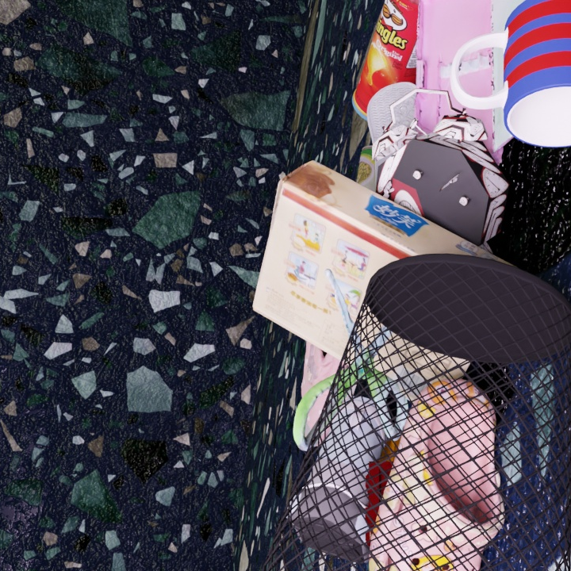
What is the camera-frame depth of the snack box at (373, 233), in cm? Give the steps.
Edges: (308, 161), (501, 262)
True size across the line of sight ~ 19.3 cm
Size in pixels = sqrt((501 - 308)**2 + (262 - 161)**2) = 218 px
Focal length ~ 730 px
Depth = focal length * true size / size in pixels = 730 * 19.3 / 218 = 64.6 cm
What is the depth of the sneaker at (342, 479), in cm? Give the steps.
Edges: (352, 397), (331, 555)
True size across the line of sight ~ 18.3 cm
Size in pixels = sqrt((352 - 331)**2 + (555 - 397)**2) = 159 px
Depth = focal length * true size / size in pixels = 730 * 18.3 / 159 = 84.0 cm
